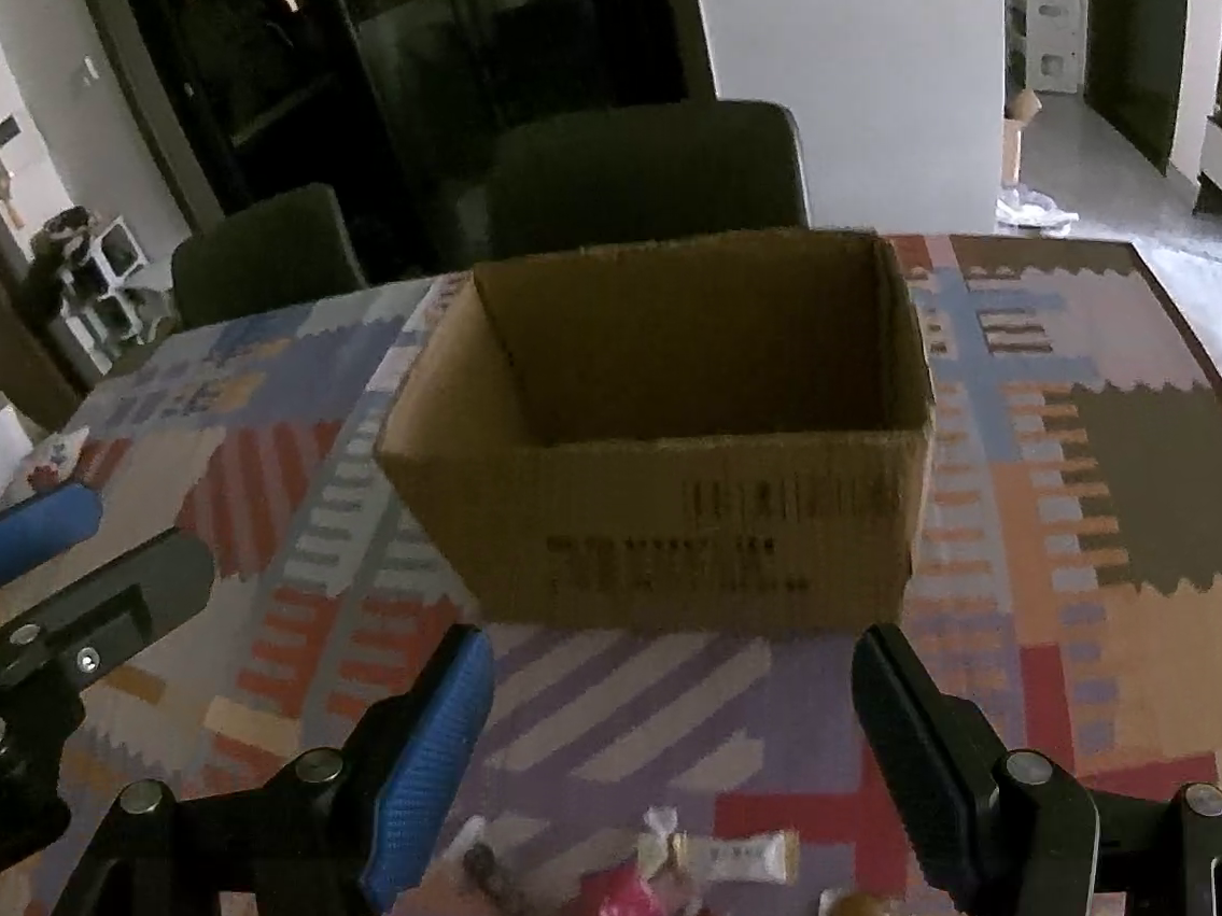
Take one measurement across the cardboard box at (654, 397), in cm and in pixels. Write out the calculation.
Actual size: about 20.2 cm
Endpoints: (654, 244), (654, 628)
Apparent size = 628 - 244 = 384 px
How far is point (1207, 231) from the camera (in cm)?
168.6
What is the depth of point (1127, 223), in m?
1.78
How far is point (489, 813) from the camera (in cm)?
29.8
